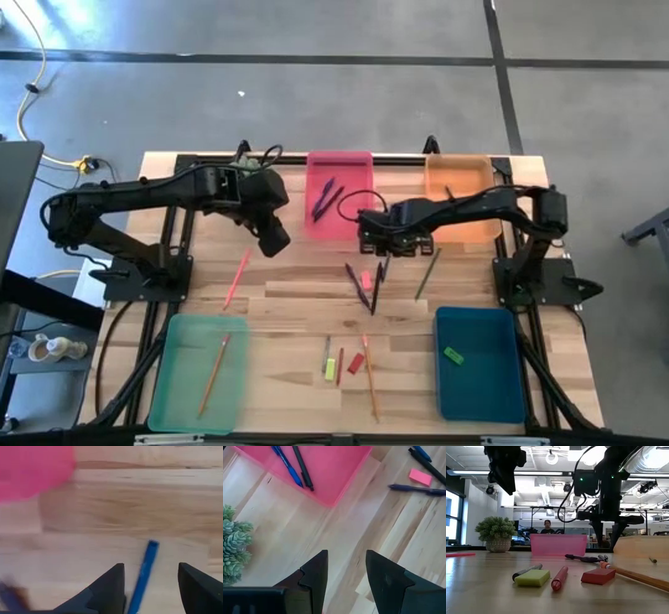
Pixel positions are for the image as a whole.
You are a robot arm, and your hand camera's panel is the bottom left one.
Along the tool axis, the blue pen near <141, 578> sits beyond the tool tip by 25 mm.
